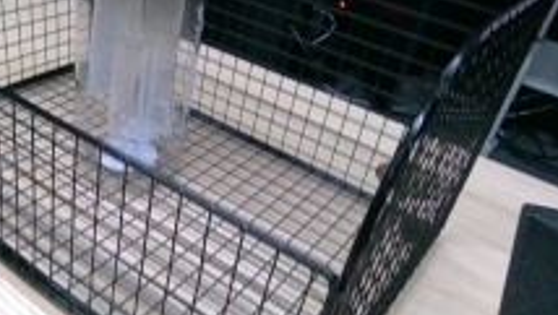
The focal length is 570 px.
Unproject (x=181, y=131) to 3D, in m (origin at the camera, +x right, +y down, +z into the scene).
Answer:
(-0.061, -0.016, 0.350)

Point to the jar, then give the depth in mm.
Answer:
(144,61), 301 mm

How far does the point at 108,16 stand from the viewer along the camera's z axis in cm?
28.6

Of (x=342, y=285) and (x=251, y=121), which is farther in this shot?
(x=251, y=121)

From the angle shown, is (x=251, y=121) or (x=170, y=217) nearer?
(x=170, y=217)

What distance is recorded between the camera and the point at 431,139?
195 millimetres

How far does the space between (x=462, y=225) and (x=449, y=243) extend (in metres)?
0.027

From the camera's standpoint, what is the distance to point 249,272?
317 mm

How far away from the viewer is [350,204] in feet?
1.300

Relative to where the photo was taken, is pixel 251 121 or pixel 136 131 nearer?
pixel 136 131

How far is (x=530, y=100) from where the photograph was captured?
85.83 inches

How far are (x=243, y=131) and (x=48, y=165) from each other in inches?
5.90

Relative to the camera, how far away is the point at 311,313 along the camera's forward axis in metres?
0.300

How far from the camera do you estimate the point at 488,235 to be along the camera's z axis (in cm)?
40.6

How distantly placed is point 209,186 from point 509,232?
20.6 cm

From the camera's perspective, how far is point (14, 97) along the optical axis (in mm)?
225

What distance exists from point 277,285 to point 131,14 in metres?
0.164

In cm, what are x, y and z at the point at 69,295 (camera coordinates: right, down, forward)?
(-10.2, 6.8, 26.2)
